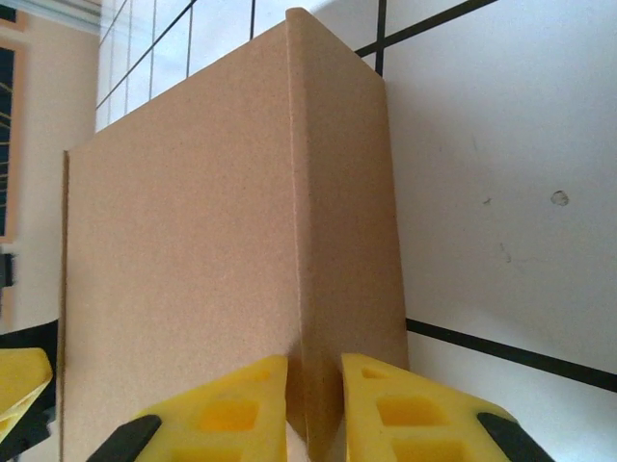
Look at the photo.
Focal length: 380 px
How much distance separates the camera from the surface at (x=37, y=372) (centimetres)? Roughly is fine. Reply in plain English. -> Its depth is about 17 centimeters.
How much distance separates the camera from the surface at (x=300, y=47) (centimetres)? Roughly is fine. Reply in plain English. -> Its depth is about 10 centimeters.
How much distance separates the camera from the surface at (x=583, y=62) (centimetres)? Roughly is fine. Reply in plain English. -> Its depth is about 9 centimeters.
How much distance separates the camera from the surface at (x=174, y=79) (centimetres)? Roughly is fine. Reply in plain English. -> Its depth is about 32 centimeters.
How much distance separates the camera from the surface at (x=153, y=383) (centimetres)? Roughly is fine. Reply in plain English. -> Its depth is about 13 centimeters.
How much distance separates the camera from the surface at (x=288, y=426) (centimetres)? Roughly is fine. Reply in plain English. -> Its depth is about 9 centimeters.
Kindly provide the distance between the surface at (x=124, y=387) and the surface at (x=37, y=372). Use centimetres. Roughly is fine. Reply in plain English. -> I get 6 centimeters.
